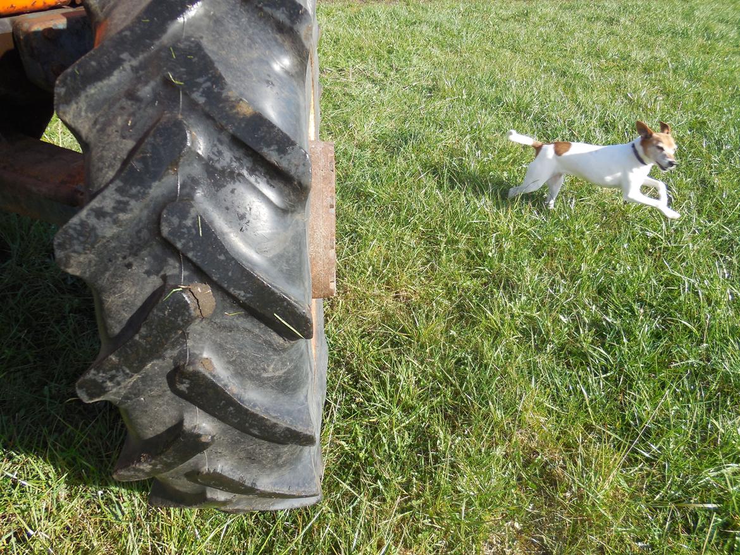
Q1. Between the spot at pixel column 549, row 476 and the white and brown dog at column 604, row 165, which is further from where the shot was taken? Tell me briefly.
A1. Probably the white and brown dog at column 604, row 165.

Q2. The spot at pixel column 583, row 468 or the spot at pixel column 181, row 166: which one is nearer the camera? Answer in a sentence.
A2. The spot at pixel column 181, row 166 is nearer the lens.

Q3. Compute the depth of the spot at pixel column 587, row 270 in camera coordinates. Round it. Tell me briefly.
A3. About 1.9 m from the camera.

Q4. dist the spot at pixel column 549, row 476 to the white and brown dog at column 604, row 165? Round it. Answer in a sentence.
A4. I get 1.0 m.

